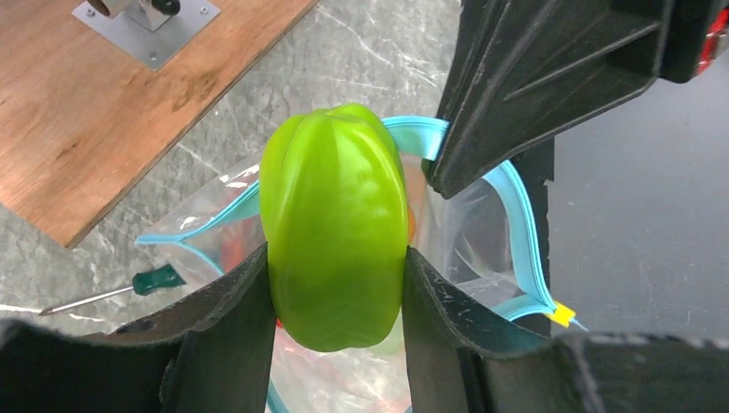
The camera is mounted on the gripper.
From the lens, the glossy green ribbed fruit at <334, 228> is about 0.123 m away.
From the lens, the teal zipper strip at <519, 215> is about 0.164 m away.
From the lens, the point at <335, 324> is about 0.138 m away.
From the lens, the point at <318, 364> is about 0.362 m away.
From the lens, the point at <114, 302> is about 0.339 m away.
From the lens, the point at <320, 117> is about 0.122 m away.
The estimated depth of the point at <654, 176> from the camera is 0.515 m.
